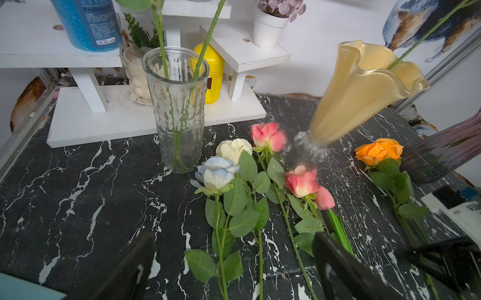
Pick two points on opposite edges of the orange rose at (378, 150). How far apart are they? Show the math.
Real size: about 5.1 cm
Opposite edges: (376, 140), (381, 160)
Size in the image = sqrt((381 - 376)^2 + (160 - 140)^2) = 21 px
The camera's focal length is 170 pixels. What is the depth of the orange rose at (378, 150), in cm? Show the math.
Distance from the camera = focal length * real size / size in the image = 170 * 5.1 / 21 = 41.3 cm
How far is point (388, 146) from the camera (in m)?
0.440
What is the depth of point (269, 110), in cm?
50.8
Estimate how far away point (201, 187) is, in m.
0.291
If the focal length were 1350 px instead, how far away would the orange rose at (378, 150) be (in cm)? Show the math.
Distance from the camera = focal length * real size / size in the image = 1350 * 5.1 / 21 = 327.9 cm
